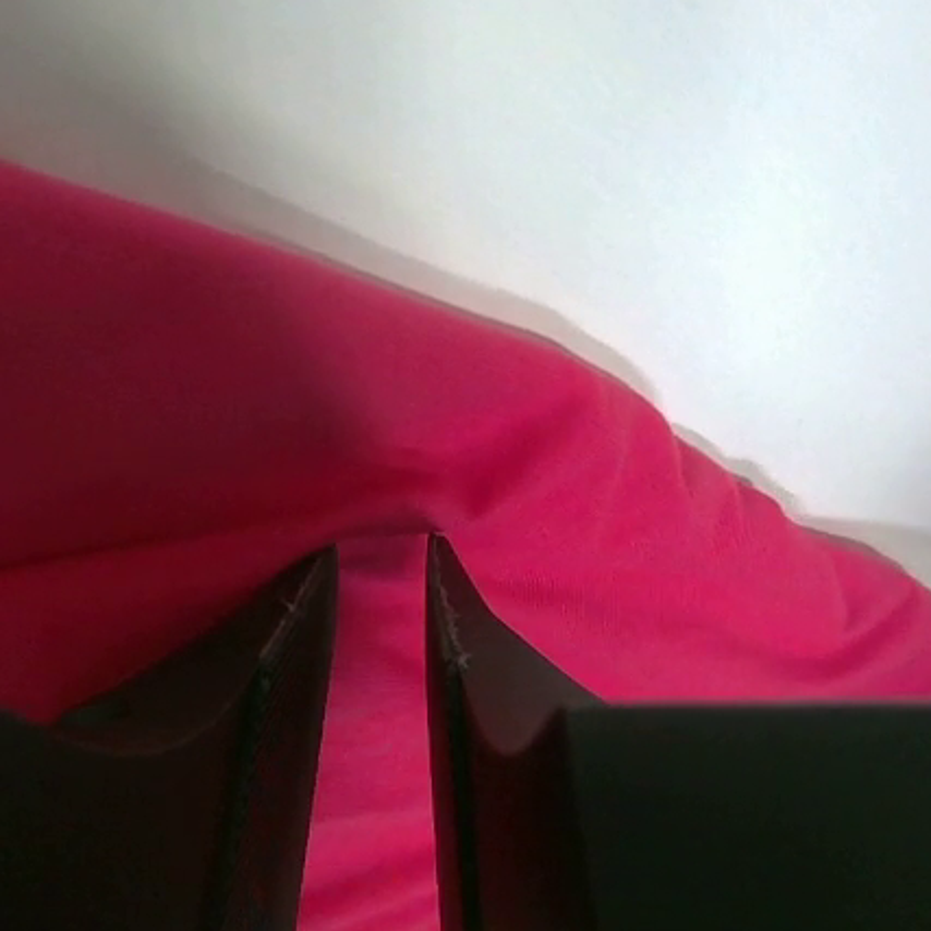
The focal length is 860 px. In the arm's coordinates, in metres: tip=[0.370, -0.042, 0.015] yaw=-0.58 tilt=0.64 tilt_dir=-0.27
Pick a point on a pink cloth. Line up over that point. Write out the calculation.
Pink cloth: at (33, 415)
Spot straight below the gripper: (370, 545)
Error right in the picture ≈ -0.044 m
Error up in the picture ≈ 0.048 m
Picture right, in the arm's axes = (cos(yaw), sin(yaw)) = (cos(-0.58), sin(-0.58)) = (0.836, -0.548)
Picture up, in the arm's axes = (-sin(yaw), cos(yaw)) = (0.548, 0.836)
Move = error right × picture right + error up × picture up = -0.044 × (0.836, -0.548) + 0.048 × (0.548, 0.836) = (-0.010, 0.064) m
Goal = tip + move = (0.370, -0.042) + (-0.010, 0.064) = (0.360, 0.022) m
Length of the move = √((-0.010)² + 0.064²) = 0.065 m
Already lined up (within 0.02 m)? 0.065 ≥ 0.02, so no
